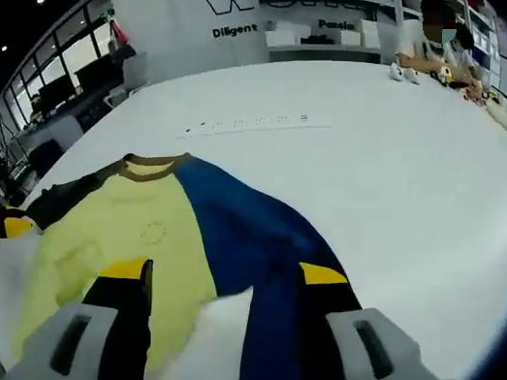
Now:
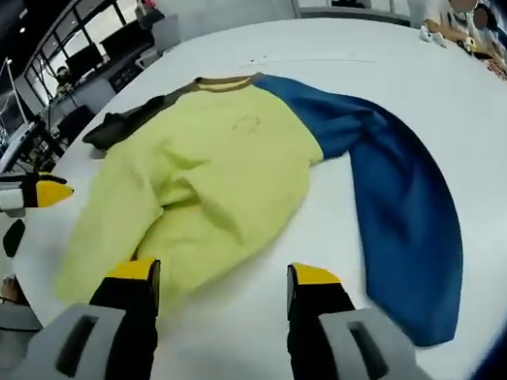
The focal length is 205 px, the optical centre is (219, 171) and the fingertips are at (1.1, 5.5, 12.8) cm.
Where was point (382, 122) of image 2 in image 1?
[301, 250]
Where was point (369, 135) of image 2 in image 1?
[282, 267]
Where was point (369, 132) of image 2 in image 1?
[282, 263]
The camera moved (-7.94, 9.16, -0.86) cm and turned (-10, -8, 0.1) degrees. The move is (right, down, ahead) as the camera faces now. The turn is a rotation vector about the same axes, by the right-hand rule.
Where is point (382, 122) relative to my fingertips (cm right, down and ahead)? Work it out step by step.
Same point in image 1: (301, 250)
Lens distortion: too large to triangulate
Estimated depth: about 16.2 cm
Right of the camera: about 17.3 cm
Down from the camera: about -5.2 cm
Offset = (right, down, depth) - fingertips = (17.3, -5.2, 16.2) - (1.1, 5.5, 12.8) = (16.2, -10.7, 3.4) cm
Between the fingers? no
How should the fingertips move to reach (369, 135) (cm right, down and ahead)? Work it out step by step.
Same point in image 1: (282, 267)
Lens distortion: too large to triangulate
Estimated depth: about 16.5 cm
Right of the camera: about 15.3 cm
Down from the camera: about -3.7 cm
Offset = (right, down, depth) - fingertips = (15.3, -3.7, 16.5) - (1.1, 5.5, 12.8) = (14.2, -9.2, 3.7) cm
Between the fingers? no
